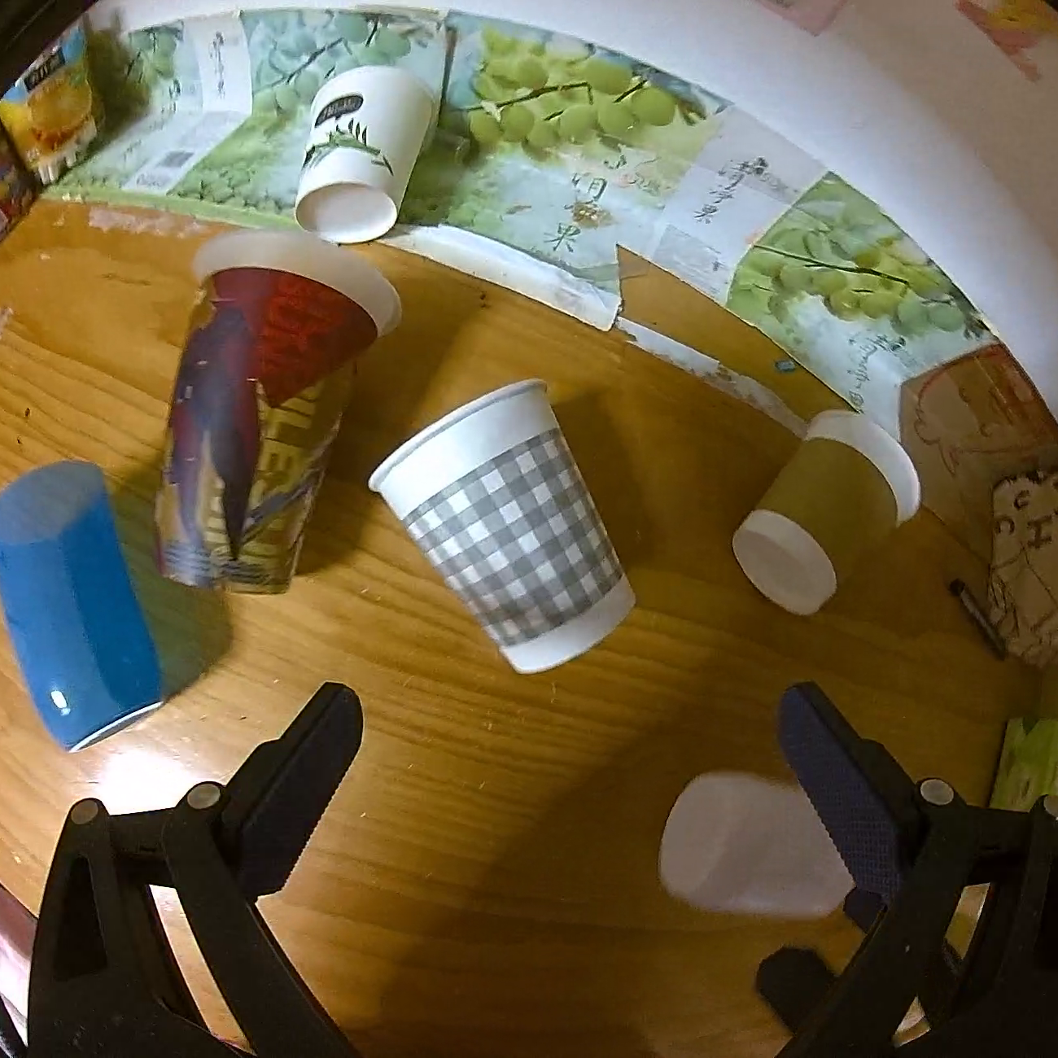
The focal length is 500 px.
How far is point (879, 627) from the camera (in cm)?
26.0
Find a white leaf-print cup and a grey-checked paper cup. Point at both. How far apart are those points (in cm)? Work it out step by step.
White leaf-print cup: at (361, 155), depth ~ 15.8 cm
Grey-checked paper cup: at (516, 530), depth ~ 14.7 cm
Offset across the image ~ 18.6 cm
Depth offset = 15.8 - 14.7 = 1.1 cm
Total distance = sqrt(offset across the image**2 + depth offset**2) = sqrt(18.6**2 + 1.1**2) = 18.6 cm
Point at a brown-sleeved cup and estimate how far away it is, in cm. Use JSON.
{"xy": [833, 513], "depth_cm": 19.0}
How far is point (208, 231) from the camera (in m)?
0.185
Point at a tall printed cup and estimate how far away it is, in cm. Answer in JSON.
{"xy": [255, 440], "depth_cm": 12.7}
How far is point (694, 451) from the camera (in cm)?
23.9
